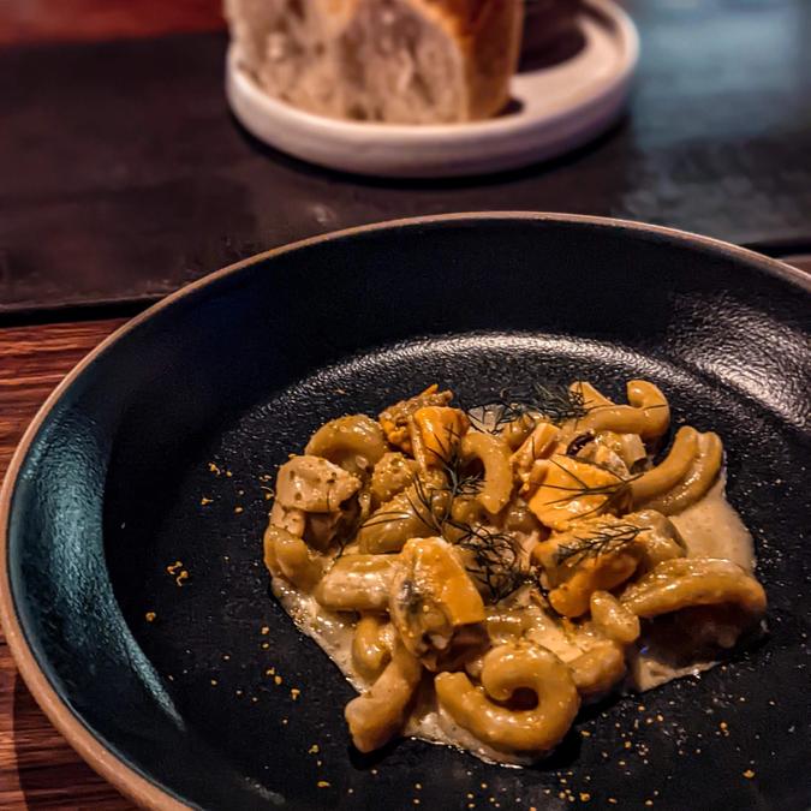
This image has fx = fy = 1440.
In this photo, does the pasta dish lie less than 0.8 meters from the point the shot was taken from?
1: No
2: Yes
2

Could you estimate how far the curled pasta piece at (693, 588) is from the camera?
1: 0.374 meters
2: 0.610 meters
1

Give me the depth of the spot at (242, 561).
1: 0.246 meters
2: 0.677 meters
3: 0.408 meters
3

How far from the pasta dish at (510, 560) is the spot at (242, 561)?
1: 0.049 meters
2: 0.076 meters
2

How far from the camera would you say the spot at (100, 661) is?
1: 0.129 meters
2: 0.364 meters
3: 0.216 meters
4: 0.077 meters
2

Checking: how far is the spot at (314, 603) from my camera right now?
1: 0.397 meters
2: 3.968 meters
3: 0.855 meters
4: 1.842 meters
1

